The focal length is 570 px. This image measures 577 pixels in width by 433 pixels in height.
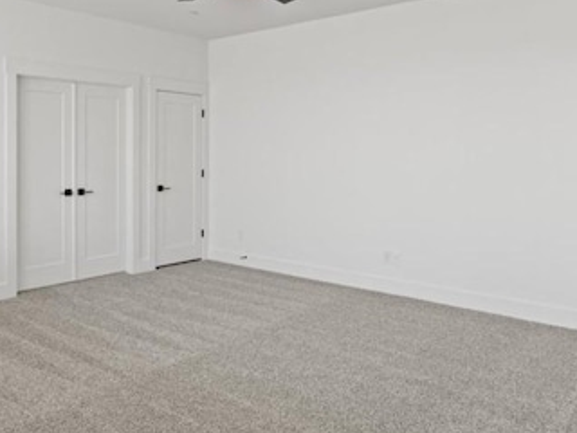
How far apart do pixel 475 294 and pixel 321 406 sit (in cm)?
243

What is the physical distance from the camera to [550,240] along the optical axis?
4697 millimetres

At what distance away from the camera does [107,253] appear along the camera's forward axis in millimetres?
6223

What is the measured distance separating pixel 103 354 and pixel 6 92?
2715mm

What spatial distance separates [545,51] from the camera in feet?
15.0

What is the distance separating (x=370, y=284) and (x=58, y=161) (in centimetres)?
335

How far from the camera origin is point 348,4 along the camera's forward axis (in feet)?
17.5

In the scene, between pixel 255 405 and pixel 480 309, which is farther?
pixel 480 309

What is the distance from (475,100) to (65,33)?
13.0 ft

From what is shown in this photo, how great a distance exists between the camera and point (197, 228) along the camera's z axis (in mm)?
7119

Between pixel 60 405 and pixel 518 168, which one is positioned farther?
pixel 518 168

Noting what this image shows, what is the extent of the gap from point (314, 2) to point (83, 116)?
262 cm

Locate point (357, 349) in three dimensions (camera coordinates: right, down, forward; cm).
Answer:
(48, 91, 413)

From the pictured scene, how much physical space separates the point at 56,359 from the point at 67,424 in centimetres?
95

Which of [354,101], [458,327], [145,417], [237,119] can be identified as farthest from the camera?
[237,119]

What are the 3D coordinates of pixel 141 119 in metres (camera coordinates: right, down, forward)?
(-1.64, -1.09, 6.27)

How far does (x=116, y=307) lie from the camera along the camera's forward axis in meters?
5.02

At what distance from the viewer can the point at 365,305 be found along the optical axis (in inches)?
206

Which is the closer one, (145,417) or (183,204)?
(145,417)

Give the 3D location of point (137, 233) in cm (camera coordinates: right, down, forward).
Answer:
(-168, 17, 637)

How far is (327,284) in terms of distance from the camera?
6.02 meters

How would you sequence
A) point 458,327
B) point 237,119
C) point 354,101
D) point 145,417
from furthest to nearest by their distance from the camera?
point 237,119
point 354,101
point 458,327
point 145,417

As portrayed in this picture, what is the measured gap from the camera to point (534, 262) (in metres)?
4.78
